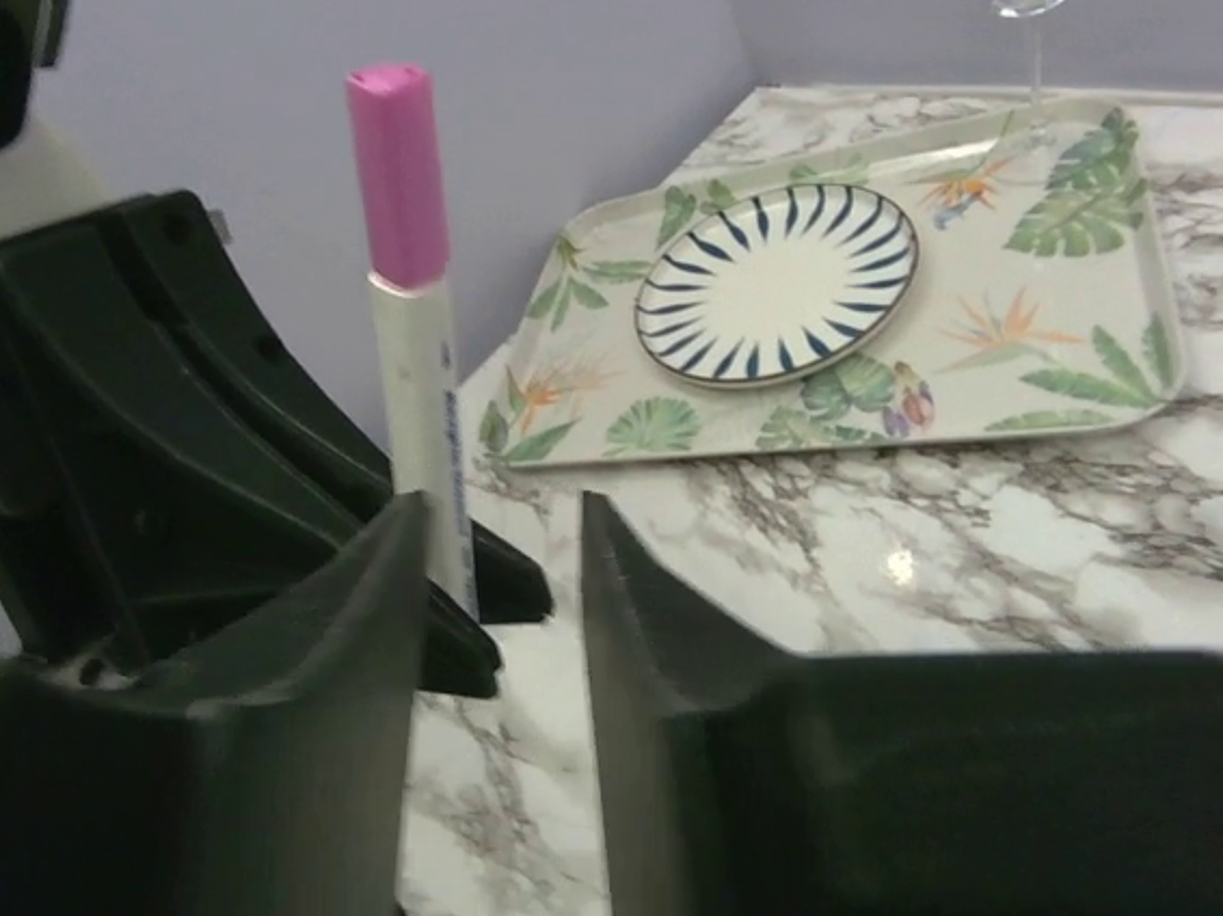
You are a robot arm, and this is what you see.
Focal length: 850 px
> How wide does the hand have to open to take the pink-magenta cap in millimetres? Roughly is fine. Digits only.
11
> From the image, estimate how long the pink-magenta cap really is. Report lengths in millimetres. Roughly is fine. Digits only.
32
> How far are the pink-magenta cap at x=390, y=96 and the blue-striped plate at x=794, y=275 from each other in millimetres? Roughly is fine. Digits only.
541
